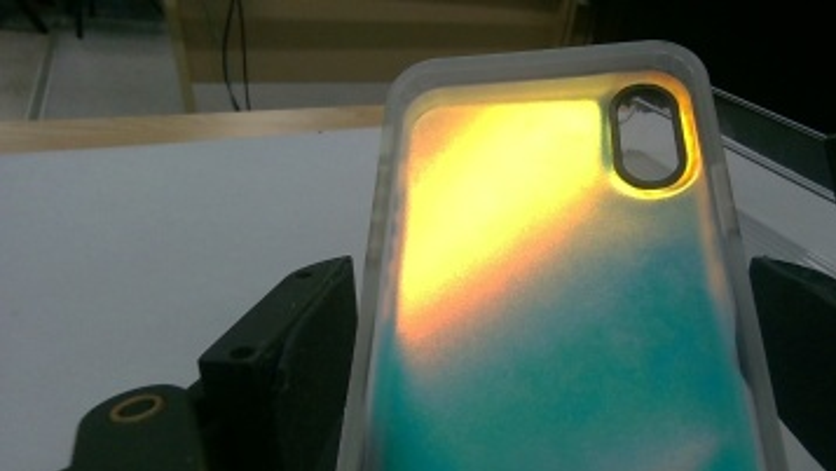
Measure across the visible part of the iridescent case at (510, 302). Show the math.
Actual span ≈ 6.5 cm
Endpoints: (364, 302), (750, 302)
Apparent span = 750 - 364 = 386 px
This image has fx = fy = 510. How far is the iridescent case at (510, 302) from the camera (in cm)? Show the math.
Distance = focal length * actual span / apparent span = 510 * 6.5 / 386 = 8.6 cm
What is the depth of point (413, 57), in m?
1.516
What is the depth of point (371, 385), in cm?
8.5
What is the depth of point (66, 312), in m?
0.209
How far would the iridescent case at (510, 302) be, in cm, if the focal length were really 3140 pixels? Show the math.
Distance = focal length * actual span / apparent span = 3140 * 6.5 / 386 = 52.9 cm
